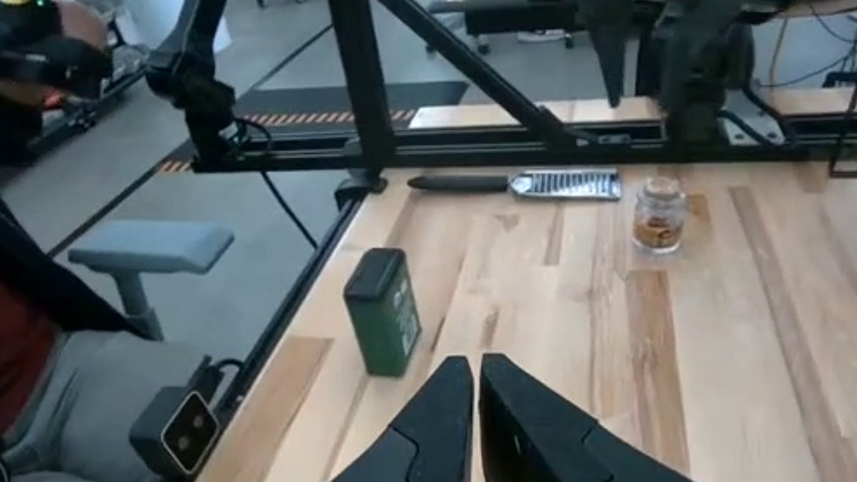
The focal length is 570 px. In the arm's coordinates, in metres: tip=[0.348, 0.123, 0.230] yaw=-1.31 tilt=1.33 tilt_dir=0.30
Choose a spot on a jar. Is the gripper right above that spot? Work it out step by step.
Jar: pixel (663, 203)
Spot straight below the gripper: below the picture
Error right in the picture: about 0.166 m
Error up in the picture: about 0.343 m
Picture right, in the arm's axes = (cos(yaw), sin(yaw)) = (cos(-1.31), sin(-1.31)) = (0.258, -0.966)
Picture up, in the arm's axes = (-sin(yaw), cos(yaw)) = (0.966, 0.258)
Move = error right * picture right + error up * picture up = 0.166 * (0.258, -0.966) + 0.343 * (0.966, 0.258) = (0.374, -0.072) m
Goal = tip + move = (0.348, 0.123) + (0.374, -0.072) = (0.722, 0.051) m
Length of the move = sqrt(0.374^2 + (-0.072)^2) = 0.381 m
Lined up (within 0.02 m)? 0.381 >= 0.02, so no
